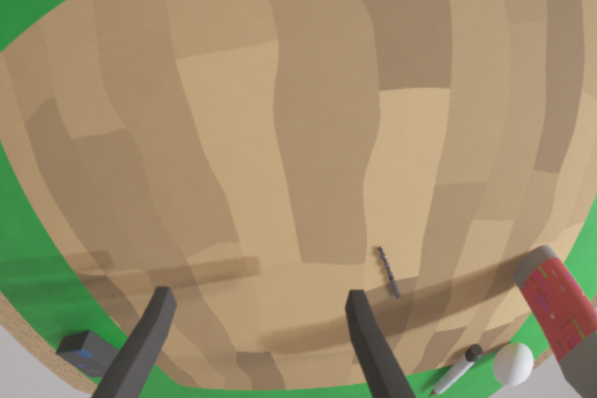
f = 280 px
Question: The drill bit at pixel (x=389, y=273) right of the gripper?
A) Yes
B) No
Answer: A

Question: The box at pixel (x=87, y=353) right of the gripper?
A) Yes
B) No
Answer: B

Question: The bottle at pixel (x=561, y=328) right of the gripper?
A) No
B) Yes
Answer: B

